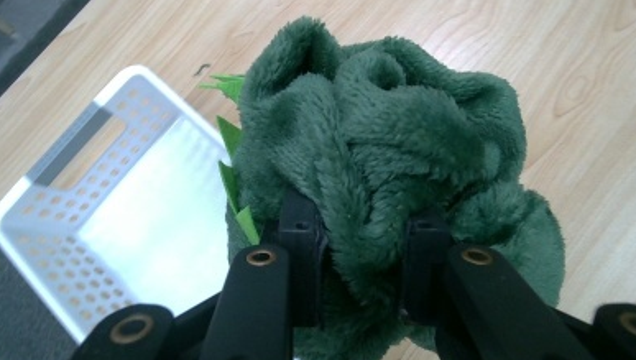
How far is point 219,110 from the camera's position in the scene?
34.8 cm

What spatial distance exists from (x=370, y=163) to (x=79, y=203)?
0.33 metres

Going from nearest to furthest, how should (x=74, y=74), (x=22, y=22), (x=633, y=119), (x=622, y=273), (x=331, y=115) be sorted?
(x=331, y=115)
(x=622, y=273)
(x=633, y=119)
(x=74, y=74)
(x=22, y=22)

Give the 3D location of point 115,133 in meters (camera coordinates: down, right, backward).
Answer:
(-0.043, -0.189, -0.330)

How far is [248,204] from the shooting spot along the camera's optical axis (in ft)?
0.33

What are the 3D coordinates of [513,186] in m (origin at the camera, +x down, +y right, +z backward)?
(0.002, 0.052, -0.095)

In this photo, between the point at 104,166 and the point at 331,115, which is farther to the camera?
the point at 104,166

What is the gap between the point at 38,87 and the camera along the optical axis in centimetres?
38.3

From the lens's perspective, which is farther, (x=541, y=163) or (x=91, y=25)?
(x=91, y=25)

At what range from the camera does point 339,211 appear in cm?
8.0

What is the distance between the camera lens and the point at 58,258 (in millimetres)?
287

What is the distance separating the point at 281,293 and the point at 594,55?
37.4cm

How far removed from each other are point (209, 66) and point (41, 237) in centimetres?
21.5

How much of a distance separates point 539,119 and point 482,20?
0.11 metres

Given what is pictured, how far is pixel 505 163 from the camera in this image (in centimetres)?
10.0

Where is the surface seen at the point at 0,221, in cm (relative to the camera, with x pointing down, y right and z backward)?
(3.2, -24.4, -26.8)

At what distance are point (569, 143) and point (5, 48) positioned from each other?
5.050 feet

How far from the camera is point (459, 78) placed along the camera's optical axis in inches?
3.88

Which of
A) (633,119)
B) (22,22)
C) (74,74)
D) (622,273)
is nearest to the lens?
(622,273)

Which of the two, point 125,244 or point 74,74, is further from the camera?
point 74,74

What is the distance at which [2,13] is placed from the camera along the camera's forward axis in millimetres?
1167

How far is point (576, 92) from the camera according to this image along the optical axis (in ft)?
1.01

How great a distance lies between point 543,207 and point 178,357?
0.09m
